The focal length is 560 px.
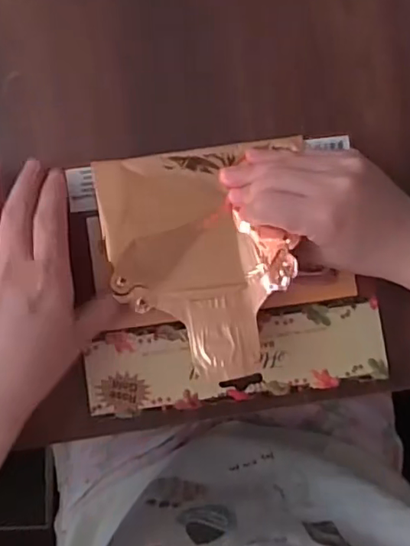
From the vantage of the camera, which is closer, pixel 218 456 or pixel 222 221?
pixel 222 221

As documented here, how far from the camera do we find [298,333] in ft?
1.194

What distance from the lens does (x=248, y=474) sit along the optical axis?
0.466 metres

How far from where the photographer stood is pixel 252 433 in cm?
53.7

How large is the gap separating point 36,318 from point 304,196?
16.0 centimetres

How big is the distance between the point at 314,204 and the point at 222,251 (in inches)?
2.65

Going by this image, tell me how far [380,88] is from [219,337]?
20.0 cm

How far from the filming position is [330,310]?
367 millimetres

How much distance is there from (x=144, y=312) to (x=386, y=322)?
0.159m

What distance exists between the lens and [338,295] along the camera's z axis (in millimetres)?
366

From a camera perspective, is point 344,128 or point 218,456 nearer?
point 344,128

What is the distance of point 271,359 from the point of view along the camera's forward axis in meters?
0.362

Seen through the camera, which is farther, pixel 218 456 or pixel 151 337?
pixel 218 456

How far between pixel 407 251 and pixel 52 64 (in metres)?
0.253

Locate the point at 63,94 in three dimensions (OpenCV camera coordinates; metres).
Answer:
(-0.093, -0.117, 0.360)

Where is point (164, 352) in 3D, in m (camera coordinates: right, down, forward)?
(-0.026, 0.051, 0.361)

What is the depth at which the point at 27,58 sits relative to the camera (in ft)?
1.171

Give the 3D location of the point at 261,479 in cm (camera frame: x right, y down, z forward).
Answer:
(4.6, 16.5, 45.8)

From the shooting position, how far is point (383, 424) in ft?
1.853

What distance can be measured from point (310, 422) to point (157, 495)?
0.575 feet

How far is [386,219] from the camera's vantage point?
317 mm
